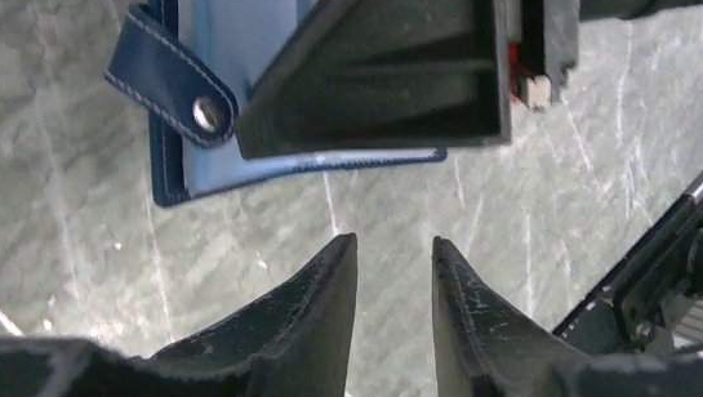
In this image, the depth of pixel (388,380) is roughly 11.8 inches.
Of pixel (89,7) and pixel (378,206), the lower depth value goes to pixel (89,7).
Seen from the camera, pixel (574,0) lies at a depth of 5.6 inches.
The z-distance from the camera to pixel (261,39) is 8.7 inches.
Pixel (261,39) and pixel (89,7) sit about 2.3 inches from each other.
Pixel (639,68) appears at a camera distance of 14.0 inches.
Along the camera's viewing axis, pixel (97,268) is 8.7 inches out.
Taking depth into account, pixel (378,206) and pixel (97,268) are 4.9 inches apart.
